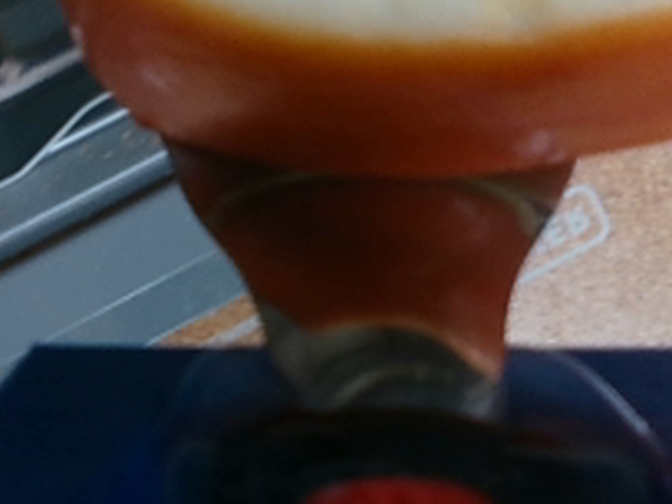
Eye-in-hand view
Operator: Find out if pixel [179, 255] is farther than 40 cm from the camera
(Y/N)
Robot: N.
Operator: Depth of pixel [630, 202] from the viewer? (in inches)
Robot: 9.8 in.
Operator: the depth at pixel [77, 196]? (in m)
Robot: 0.156 m.
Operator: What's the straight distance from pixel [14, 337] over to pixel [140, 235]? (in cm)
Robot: 2.7 cm.
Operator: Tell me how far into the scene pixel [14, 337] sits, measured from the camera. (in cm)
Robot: 16.6 cm.
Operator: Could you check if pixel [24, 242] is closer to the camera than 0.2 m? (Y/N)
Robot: Y.
